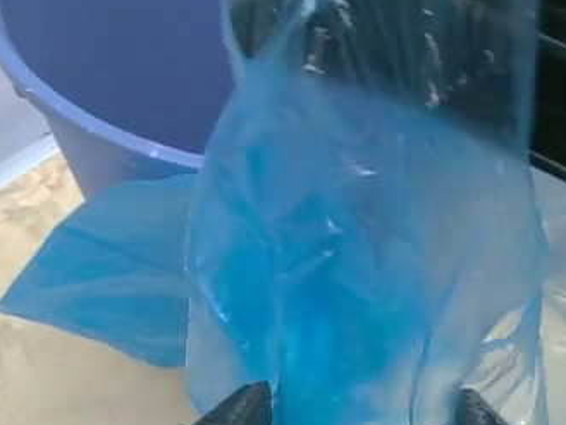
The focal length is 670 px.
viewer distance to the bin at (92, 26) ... 385mm
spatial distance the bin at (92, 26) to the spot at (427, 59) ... 308mm
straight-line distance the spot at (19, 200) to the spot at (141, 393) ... 197mm
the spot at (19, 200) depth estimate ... 571mm
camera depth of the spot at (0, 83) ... 572mm
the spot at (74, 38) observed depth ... 373mm
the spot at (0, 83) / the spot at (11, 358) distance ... 218mm
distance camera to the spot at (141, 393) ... 472mm
